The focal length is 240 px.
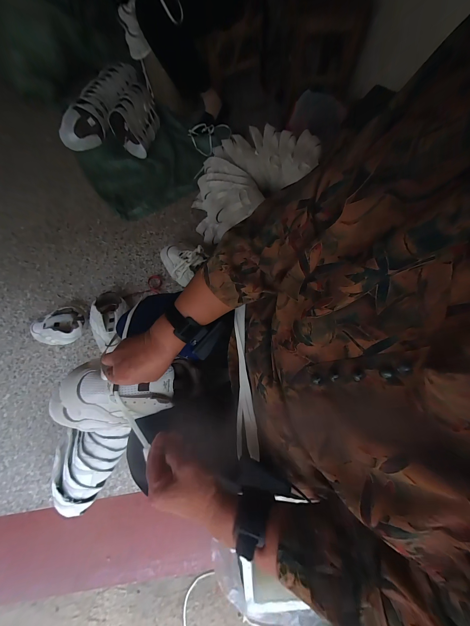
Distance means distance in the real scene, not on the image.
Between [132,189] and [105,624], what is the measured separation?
4.949 ft

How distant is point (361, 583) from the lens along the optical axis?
0.756ft

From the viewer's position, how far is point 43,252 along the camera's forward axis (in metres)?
1.037

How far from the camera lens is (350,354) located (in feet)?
0.743

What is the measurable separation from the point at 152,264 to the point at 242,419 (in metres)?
0.785

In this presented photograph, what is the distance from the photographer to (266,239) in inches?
11.16

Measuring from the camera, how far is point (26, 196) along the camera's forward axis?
1145mm

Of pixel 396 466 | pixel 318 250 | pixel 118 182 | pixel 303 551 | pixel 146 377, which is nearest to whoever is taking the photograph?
pixel 396 466

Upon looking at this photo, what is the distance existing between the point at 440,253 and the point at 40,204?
4.843 ft

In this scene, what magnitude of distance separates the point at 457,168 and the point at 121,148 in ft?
4.625

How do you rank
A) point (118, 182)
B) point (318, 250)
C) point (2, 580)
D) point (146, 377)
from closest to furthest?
point (318, 250)
point (146, 377)
point (2, 580)
point (118, 182)

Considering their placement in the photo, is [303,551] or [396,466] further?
[303,551]

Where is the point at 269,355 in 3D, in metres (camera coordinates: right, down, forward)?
(0.050, 0.061, 0.349)

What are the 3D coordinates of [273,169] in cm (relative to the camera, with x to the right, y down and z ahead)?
(12.5, -46.3, 78.7)

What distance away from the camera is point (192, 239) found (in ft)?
3.232

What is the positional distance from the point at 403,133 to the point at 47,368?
1.117 meters

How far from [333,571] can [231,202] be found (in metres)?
0.795

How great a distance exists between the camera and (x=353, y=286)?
19.4 centimetres

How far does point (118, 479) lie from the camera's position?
30.73 inches

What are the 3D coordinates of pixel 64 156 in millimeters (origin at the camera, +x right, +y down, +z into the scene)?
(-841, -775, 1209)

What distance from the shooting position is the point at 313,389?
0.265 m

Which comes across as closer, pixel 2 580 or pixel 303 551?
pixel 303 551
